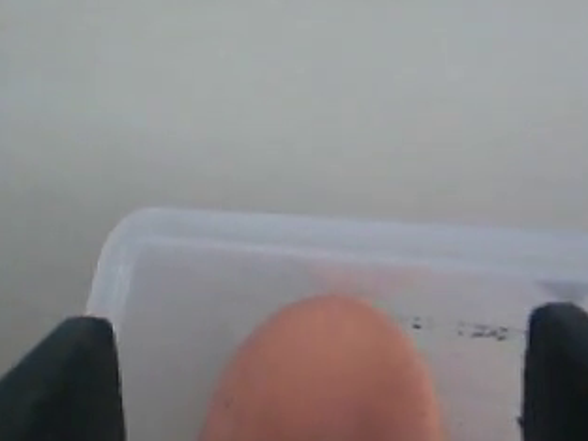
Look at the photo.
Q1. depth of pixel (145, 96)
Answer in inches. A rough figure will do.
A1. I'd estimate 10 in.

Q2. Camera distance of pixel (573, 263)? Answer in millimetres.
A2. About 182 mm from the camera.

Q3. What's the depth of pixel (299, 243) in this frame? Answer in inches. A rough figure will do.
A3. Approximately 9 in.

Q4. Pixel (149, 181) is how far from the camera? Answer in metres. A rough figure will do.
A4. It's roughly 0.26 m from the lens.

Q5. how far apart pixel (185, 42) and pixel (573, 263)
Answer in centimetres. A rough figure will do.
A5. Looks like 13 cm.

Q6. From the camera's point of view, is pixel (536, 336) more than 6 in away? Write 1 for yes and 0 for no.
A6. 0

